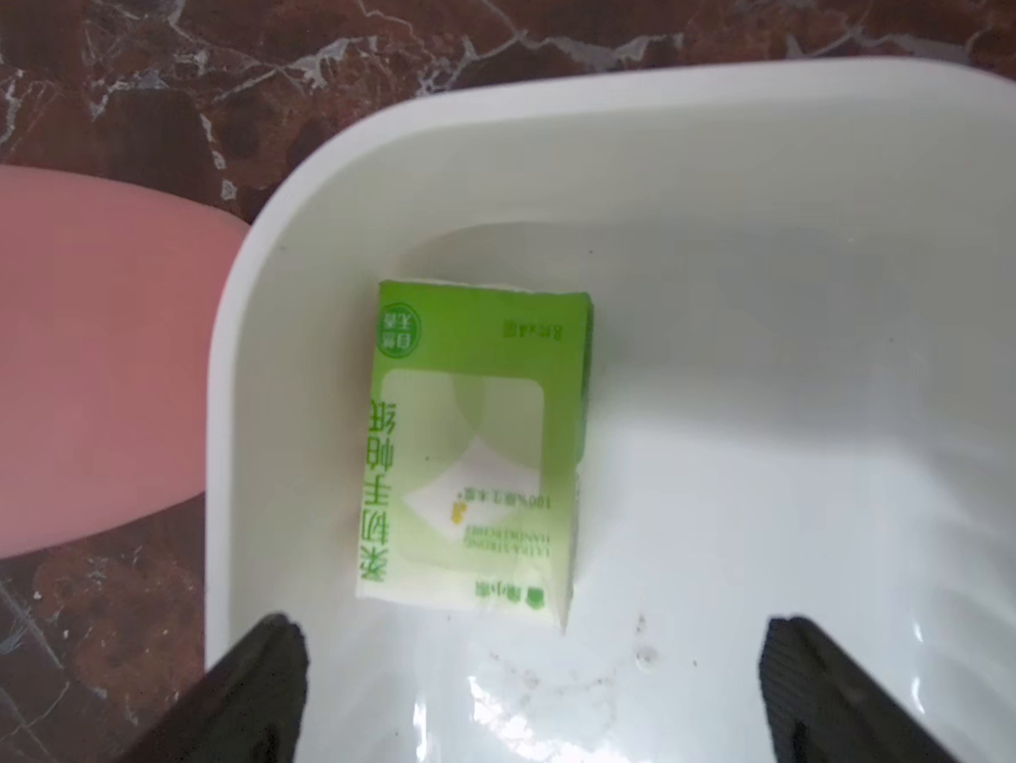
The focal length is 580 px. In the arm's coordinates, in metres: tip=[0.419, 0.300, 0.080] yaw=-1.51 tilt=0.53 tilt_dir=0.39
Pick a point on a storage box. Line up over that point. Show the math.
Storage box: at (889, 162)
Going straight down, the gripper lands at: (564, 556)
Offset right in the picture ≈ 0.061 m
Offset up in the picture ≈ 0.075 m
Picture right, in the arm's axes = (cos(yaw), sin(yaw)) = (cos(-1.51), sin(-1.51)) = (0.061, -0.998)
Picture up, in the arm's axes = (-sin(yaw), cos(yaw)) = (0.998, 0.061)
Move = offset right × picture right + offset up × picture up = 0.061 × (0.061, -0.998) + 0.075 × (0.998, 0.061) = (0.079, -0.056) m
Goal = tip + move = (0.419, 0.300) + (0.079, -0.056) = (0.498, 0.244) m
Length of the move = √(0.079² + (-0.056)²) = 0.097 m
Lined up before the move (within 0.02 m)? 0.097 ≥ 0.02, so no
